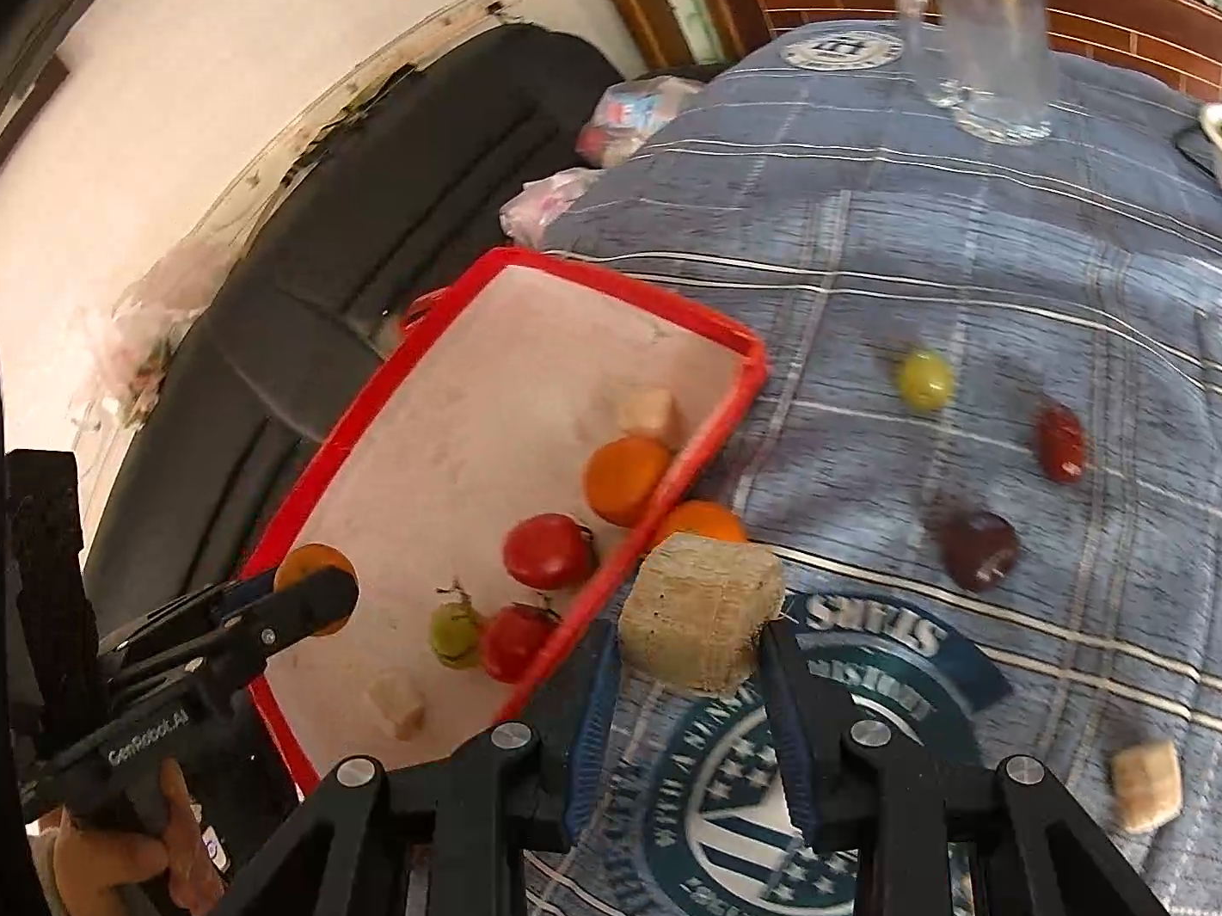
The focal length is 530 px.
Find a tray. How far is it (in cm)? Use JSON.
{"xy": [473, 433], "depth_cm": 26.7}
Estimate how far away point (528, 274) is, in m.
0.29
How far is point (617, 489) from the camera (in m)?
0.20
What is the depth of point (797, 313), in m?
0.25
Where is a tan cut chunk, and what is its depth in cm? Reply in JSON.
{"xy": [703, 596], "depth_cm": 10.6}
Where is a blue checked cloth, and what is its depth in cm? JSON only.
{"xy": [1094, 273], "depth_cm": 19.3}
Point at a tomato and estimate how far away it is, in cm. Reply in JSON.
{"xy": [549, 553], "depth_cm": 19.8}
